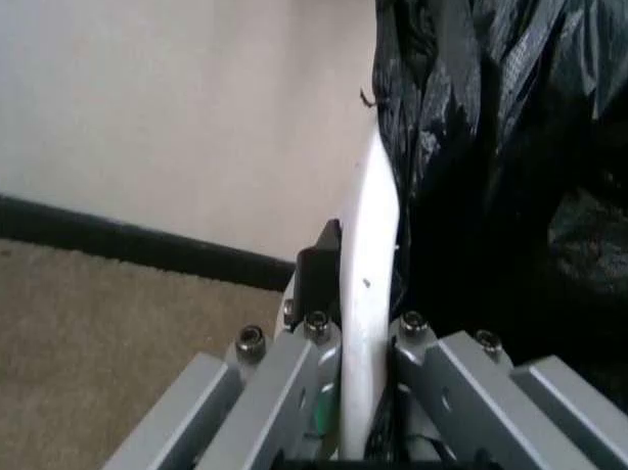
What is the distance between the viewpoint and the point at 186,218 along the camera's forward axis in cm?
45.0

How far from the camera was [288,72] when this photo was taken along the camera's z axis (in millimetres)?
368

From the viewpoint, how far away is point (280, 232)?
501 mm

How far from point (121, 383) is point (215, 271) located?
0.17 metres

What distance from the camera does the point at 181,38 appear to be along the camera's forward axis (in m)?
0.33

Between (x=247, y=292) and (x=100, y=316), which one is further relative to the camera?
(x=247, y=292)

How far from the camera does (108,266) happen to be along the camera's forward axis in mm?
449

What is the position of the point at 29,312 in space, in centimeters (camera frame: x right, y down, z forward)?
(-32.7, 6.6, 37.7)

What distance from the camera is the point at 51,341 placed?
0.37m

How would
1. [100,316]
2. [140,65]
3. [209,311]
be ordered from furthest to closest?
[209,311] > [100,316] > [140,65]

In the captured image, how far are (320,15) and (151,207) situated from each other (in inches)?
10.78

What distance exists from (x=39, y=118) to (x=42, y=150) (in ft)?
0.10

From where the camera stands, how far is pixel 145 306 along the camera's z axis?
0.45 metres

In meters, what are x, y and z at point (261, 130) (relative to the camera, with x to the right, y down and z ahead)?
(-0.063, -0.094, 0.400)

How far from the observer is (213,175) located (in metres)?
0.42

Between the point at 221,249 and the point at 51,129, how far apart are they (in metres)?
0.22

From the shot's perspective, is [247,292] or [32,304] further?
[247,292]

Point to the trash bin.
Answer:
(367, 218)
